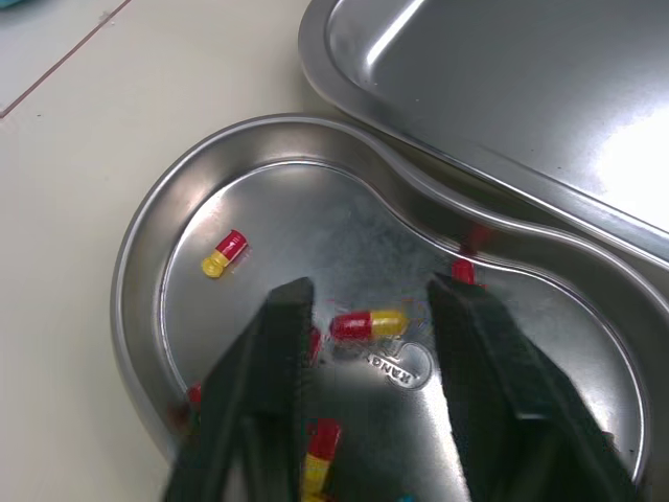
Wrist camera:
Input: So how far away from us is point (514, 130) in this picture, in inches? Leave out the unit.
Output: 6.2
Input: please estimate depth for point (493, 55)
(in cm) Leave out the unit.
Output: 17.1
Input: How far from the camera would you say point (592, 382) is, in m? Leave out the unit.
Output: 0.120
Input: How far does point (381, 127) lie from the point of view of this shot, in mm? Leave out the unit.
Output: 140
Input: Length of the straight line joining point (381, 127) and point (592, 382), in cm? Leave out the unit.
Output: 10.2
